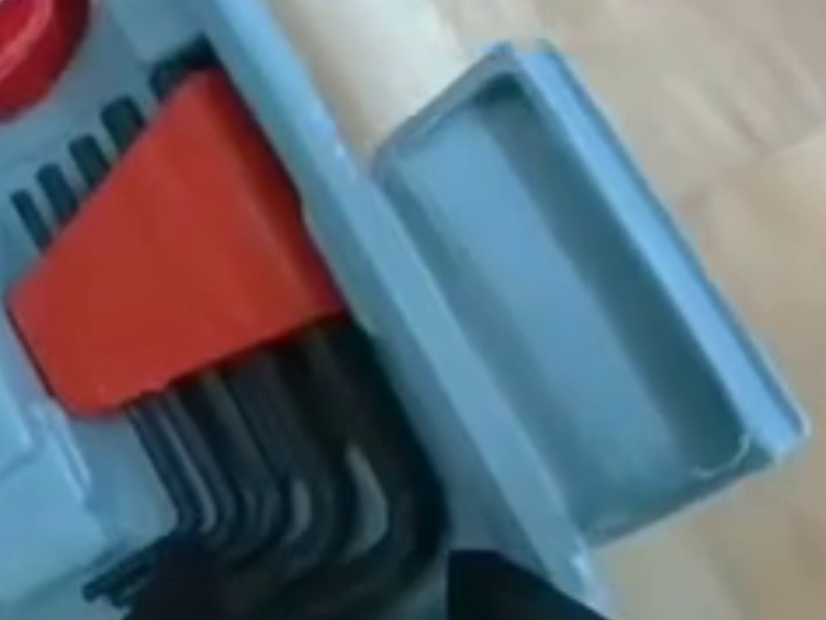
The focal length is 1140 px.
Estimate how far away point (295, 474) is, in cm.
12.0
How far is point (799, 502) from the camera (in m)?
0.117
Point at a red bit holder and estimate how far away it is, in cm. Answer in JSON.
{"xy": [176, 281], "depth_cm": 12.2}
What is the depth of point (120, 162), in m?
0.124
